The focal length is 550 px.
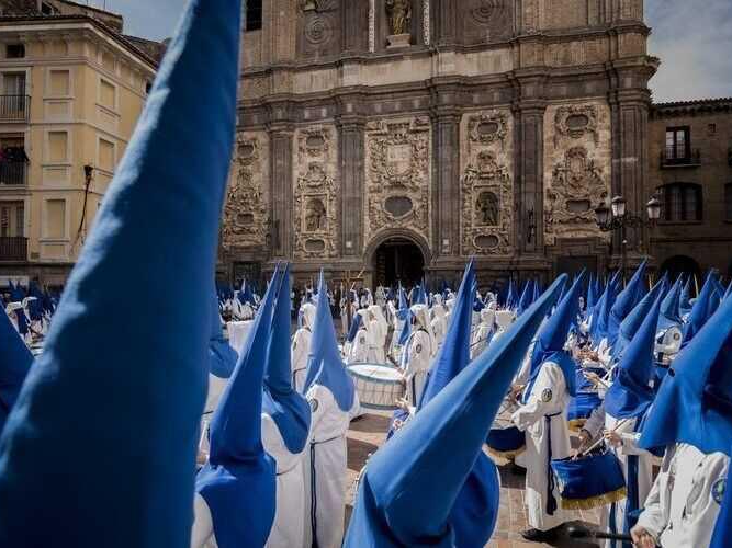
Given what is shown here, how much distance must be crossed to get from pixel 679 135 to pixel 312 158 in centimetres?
1678

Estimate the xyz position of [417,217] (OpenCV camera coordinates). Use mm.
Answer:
(2271, -2483, 24103)

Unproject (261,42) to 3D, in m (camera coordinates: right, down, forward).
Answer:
(-5.02, -11.18, 26.58)

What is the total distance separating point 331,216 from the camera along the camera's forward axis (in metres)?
25.0

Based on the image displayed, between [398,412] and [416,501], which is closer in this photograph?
[416,501]

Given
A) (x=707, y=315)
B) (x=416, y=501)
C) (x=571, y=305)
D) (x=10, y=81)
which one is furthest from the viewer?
(x=10, y=81)

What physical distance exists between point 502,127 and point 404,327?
51.2 ft

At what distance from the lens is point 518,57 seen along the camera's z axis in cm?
2272

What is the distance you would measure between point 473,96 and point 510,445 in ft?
67.3

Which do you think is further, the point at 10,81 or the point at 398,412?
the point at 10,81

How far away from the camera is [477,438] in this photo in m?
1.59

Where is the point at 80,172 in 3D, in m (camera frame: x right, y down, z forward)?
(-10.60, -3.77, 20.62)

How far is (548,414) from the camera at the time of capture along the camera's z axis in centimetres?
505

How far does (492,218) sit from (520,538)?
1923 centimetres

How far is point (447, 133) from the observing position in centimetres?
2342

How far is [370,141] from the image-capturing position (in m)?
24.8

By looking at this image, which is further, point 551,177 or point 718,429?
point 551,177

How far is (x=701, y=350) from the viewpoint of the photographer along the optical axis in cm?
276

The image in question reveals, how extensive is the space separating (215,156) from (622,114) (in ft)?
77.9

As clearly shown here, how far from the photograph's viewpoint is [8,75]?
21.0m

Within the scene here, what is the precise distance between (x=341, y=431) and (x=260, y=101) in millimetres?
23960

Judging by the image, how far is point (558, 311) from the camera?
17.4 ft

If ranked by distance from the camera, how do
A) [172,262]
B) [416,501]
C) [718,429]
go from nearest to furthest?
[172,262] → [416,501] → [718,429]
